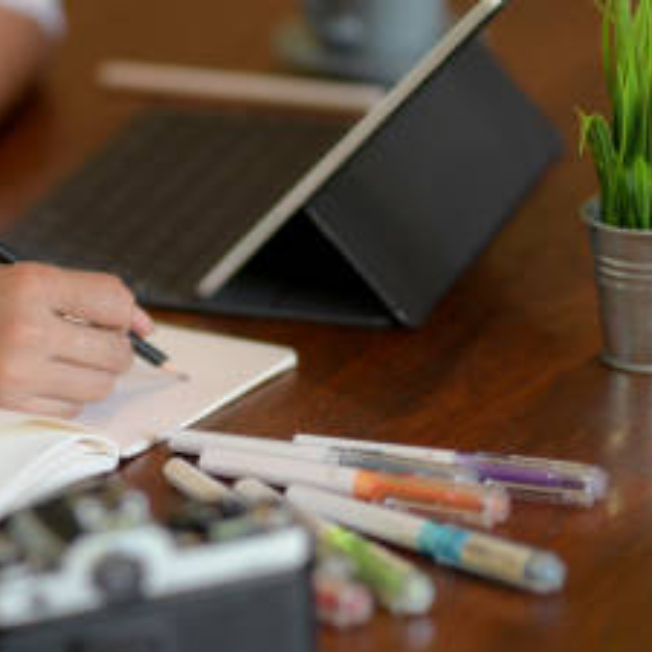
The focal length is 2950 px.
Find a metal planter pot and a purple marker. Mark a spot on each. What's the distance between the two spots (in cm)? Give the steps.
Metal planter pot: pixel (650, 291), depth ≈ 133.1 cm
Purple marker: pixel (479, 467), depth ≈ 124.3 cm
Difference across the image ≈ 11.5 cm
Depth difference = 133.1 − 124.3 = 8.8 cm
Straight-line distance = √(difference across the image² + depth difference²) = √(11.5² + 8.8²) = 14.5 cm
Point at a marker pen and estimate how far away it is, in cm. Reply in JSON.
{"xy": [360, 482], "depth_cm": 122.6}
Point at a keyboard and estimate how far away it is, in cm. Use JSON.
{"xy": [172, 195], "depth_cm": 162.6}
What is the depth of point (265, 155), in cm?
169.1
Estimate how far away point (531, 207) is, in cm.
159.3
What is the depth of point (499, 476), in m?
1.24
